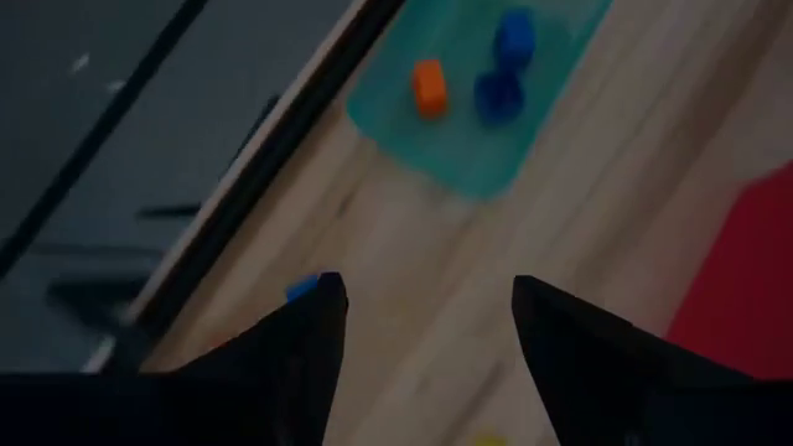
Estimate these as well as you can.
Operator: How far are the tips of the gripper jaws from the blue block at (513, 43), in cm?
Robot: I'd put it at 26.5cm.
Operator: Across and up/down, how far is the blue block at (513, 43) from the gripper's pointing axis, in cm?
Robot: Shift 7.7cm right and 8.3cm up.
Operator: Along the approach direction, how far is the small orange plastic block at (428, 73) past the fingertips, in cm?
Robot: 23.5cm more.
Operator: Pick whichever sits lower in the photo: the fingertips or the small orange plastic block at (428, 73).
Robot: In the photo, the fingertips appear lower than the small orange plastic block at (428, 73).
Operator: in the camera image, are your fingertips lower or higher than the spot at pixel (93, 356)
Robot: The fingertips are higher in the camera image.
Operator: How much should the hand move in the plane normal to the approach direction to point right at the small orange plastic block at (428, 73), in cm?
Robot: The gripper should go 1.1cm right and 6.1cm up.
